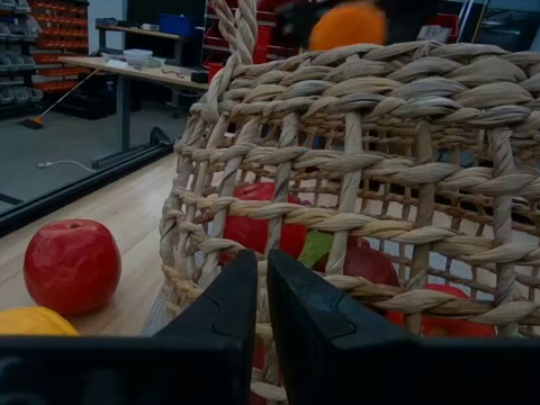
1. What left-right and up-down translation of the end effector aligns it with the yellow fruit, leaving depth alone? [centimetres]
12.6 centimetres to the left, 7.9 centimetres down.
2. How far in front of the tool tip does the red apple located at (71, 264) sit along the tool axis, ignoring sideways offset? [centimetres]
17.0 centimetres.
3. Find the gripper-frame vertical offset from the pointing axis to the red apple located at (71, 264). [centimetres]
9.5 centimetres down.
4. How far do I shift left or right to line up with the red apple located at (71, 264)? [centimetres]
14.5 centimetres to the left.
